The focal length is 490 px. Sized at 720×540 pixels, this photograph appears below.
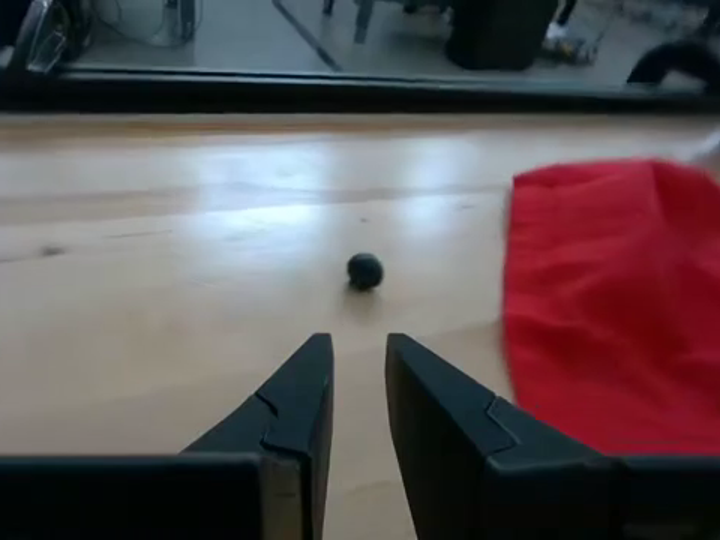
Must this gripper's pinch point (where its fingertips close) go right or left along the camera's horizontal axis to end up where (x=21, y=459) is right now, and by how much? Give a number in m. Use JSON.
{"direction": "left", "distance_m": 0.026}

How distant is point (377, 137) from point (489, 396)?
0.260 m

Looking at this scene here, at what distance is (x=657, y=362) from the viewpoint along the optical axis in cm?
20.3

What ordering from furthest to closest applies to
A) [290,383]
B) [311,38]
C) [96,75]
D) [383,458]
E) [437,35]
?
[437,35] → [311,38] → [96,75] → [383,458] → [290,383]

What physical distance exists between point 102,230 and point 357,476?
0.141 metres

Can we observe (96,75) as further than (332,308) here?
Yes

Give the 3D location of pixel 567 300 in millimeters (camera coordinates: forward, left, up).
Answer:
(208, -85, -13)

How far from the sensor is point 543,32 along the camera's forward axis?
10.256 feet

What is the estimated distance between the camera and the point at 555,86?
1.392 ft

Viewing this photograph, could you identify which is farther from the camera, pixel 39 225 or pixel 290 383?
pixel 39 225

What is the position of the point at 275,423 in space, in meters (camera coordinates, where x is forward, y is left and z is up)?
(0.064, 0.012, -0.021)

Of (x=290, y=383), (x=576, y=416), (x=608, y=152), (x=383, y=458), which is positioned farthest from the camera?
(x=608, y=152)

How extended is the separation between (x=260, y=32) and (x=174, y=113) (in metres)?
3.042

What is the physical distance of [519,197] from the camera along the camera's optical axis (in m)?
0.280

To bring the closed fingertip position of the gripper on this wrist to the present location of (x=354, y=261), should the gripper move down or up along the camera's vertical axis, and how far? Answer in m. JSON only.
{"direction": "up", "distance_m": 0.023}

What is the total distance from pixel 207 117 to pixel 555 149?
248 mm

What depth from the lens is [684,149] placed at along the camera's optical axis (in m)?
0.431

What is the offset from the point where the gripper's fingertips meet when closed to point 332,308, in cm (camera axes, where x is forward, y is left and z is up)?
(8.2, 1.3, 0.5)

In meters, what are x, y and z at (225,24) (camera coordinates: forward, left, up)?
(2.913, 0.824, 1.499)

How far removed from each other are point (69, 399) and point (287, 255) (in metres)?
0.101

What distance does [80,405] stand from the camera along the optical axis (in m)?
0.137

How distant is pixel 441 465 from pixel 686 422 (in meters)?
0.158

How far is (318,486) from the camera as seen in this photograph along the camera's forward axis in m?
0.067

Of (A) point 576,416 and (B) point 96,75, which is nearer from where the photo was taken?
(A) point 576,416

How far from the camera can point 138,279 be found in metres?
0.178

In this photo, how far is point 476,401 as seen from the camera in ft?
0.245

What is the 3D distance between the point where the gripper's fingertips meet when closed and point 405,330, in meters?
0.083
